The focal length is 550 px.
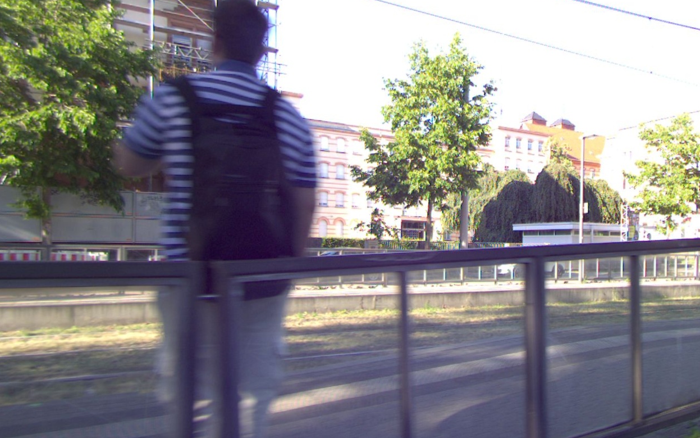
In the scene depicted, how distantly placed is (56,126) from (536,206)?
36.7 metres

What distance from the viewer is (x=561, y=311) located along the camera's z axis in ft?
35.0

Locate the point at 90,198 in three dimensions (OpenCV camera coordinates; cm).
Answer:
(-995, -70, 2293)

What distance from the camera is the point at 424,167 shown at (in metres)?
24.3

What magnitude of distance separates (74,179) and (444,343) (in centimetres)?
1781

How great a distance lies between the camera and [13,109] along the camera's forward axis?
18481 millimetres

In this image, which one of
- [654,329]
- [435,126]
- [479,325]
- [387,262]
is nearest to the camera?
[387,262]

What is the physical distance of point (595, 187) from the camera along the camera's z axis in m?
49.2

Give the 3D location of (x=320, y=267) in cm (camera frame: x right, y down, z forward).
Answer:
(-8, 15, 173)

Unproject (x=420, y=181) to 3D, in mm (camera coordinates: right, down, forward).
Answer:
(3187, -1594, 24495)

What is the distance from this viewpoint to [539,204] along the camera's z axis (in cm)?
4550

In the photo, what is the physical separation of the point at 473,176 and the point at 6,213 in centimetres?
1923

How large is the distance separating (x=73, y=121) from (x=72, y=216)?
19.2 ft

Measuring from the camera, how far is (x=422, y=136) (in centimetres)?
2508

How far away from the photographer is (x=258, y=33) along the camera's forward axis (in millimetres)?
1855

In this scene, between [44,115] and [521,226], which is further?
[521,226]

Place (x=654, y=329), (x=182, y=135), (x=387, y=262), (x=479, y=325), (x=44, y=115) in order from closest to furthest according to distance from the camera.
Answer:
(x=182, y=135) → (x=387, y=262) → (x=654, y=329) → (x=479, y=325) → (x=44, y=115)

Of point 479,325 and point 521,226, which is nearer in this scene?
point 479,325

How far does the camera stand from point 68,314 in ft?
30.3

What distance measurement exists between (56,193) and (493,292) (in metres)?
17.5

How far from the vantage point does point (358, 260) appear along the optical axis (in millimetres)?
1795

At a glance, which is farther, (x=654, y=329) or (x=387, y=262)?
(x=654, y=329)

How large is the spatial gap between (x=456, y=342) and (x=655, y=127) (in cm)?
3299
